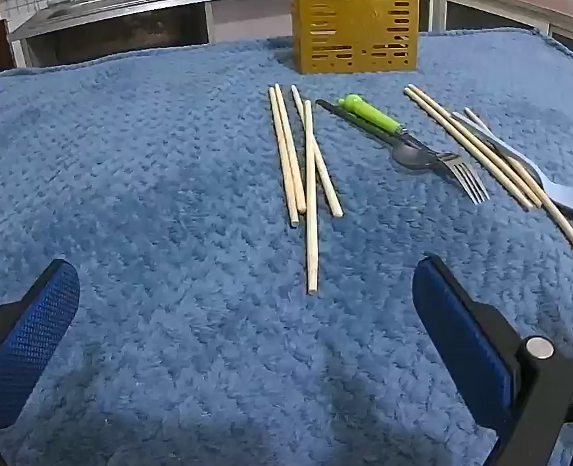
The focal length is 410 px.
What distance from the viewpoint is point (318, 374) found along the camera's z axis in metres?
0.171

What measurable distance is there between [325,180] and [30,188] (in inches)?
9.07

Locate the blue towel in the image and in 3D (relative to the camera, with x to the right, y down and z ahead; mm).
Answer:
[46, 190], at (-185, -26, 275)

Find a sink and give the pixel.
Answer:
[114,0]

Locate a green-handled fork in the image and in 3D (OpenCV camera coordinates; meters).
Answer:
[414, 145], at (0.103, -0.066, 0.308)

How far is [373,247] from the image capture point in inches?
9.11

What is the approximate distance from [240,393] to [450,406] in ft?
0.292

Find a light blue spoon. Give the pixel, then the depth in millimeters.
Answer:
[543, 174], 272 millimeters

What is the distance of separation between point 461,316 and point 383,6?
1.409 ft

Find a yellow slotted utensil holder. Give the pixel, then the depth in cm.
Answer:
[354, 14], 41.1 cm

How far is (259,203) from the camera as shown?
265 mm

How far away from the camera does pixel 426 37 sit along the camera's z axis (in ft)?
1.892

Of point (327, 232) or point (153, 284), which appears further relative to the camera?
point (327, 232)

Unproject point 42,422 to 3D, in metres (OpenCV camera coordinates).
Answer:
(-0.101, 0.090, 0.141)

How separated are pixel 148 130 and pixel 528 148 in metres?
0.348

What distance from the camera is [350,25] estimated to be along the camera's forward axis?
419 mm

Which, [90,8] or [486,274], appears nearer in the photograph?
[486,274]

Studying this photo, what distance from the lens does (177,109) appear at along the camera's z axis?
0.384m

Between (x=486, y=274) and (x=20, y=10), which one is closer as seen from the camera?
(x=486, y=274)

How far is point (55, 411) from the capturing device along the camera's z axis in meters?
0.147

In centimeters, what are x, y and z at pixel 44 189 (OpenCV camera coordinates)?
(-18.7, -2.7, 27.4)

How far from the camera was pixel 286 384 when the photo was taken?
6.59 inches
